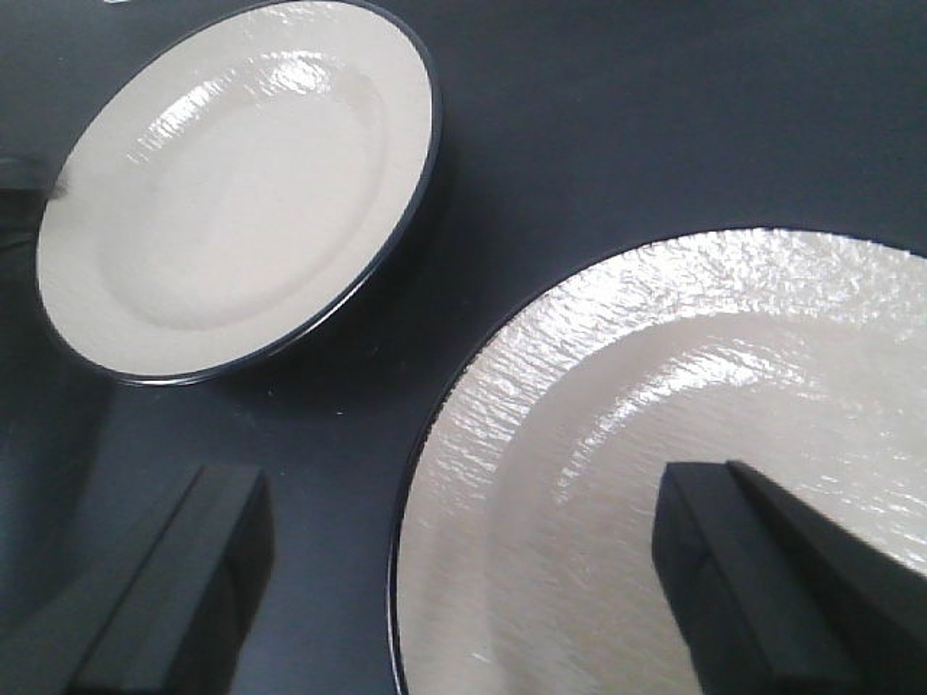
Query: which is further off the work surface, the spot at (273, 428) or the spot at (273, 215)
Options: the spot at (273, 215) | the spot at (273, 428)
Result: the spot at (273, 215)
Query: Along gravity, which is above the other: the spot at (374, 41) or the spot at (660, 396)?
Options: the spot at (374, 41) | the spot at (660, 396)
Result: the spot at (374, 41)
